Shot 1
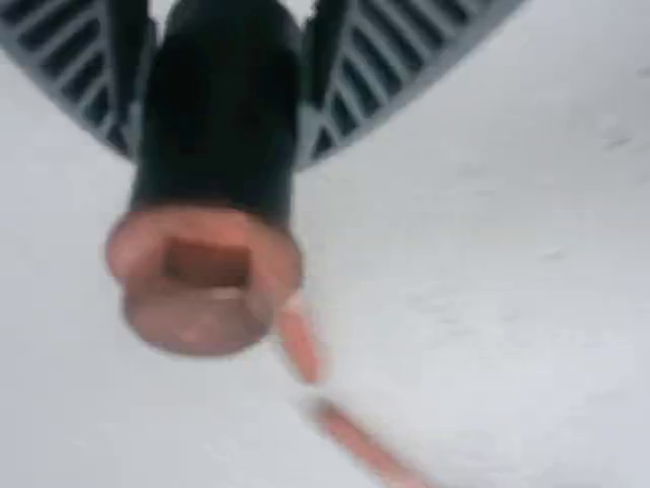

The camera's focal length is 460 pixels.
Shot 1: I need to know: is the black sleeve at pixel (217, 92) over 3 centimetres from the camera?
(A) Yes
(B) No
A

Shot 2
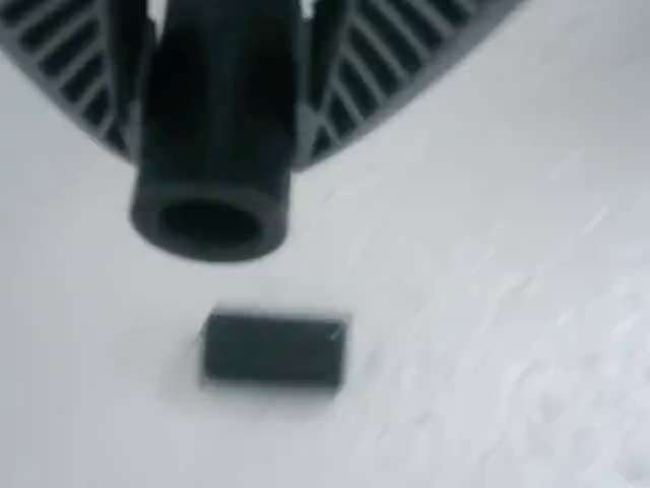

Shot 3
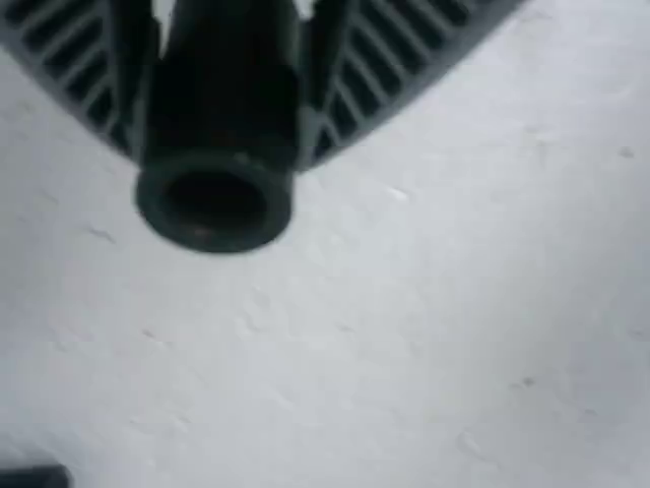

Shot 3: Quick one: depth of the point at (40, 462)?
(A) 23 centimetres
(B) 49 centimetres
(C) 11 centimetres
A

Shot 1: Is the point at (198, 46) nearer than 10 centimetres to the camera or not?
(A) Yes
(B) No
A

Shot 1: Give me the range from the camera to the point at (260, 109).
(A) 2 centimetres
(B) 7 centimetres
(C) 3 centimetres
B

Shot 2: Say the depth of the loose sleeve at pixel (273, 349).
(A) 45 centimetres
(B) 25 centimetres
B

